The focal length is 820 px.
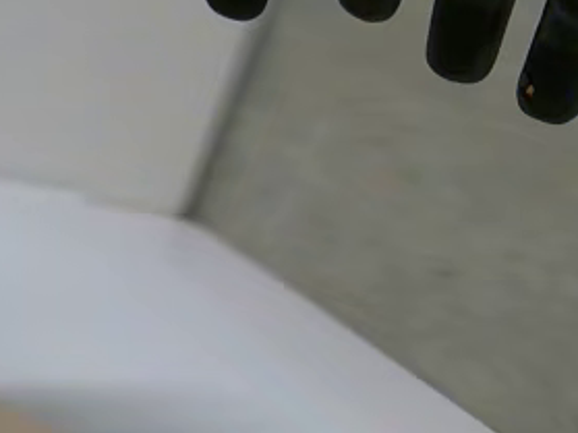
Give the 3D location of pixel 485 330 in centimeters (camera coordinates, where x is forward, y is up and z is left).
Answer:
(77.3, -10.7, -18.2)

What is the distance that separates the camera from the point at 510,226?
77.8 centimetres

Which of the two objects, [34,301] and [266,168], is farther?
[266,168]

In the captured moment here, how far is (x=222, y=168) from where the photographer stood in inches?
37.61

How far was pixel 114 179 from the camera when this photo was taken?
854 millimetres

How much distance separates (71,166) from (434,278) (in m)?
0.374

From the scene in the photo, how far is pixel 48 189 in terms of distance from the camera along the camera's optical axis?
0.731 metres

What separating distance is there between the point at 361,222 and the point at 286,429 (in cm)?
41.9

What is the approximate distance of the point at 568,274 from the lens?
0.732m

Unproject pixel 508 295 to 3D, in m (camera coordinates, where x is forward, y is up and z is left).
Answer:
(0.766, -0.074, -0.199)

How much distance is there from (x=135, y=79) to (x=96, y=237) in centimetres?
21.8

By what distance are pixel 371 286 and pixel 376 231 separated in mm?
60

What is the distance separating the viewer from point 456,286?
803mm

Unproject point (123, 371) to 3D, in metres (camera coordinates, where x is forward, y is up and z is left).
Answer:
(0.474, -0.093, 0.099)

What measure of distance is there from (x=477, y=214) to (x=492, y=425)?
0.656 ft

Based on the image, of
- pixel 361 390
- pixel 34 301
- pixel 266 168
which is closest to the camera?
pixel 34 301

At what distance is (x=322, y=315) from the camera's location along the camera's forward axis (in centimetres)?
78.5

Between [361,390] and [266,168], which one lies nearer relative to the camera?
[361,390]

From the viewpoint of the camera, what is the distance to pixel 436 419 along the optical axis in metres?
0.666

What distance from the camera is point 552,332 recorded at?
73.1 cm

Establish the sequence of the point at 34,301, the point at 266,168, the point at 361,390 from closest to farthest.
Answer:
1. the point at 34,301
2. the point at 361,390
3. the point at 266,168

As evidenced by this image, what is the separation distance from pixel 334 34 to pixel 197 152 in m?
0.209
